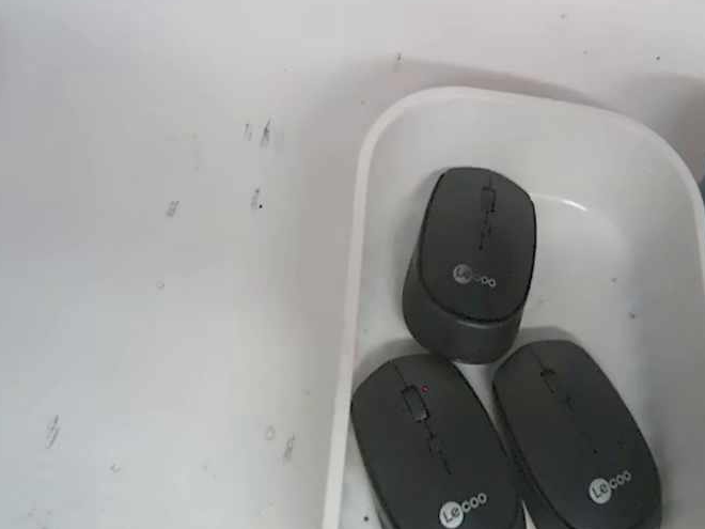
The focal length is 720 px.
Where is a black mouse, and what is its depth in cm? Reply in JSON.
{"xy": [441, 472], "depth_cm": 29.5}
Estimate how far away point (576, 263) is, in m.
0.38
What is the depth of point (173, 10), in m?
0.41
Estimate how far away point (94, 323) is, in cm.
32.7
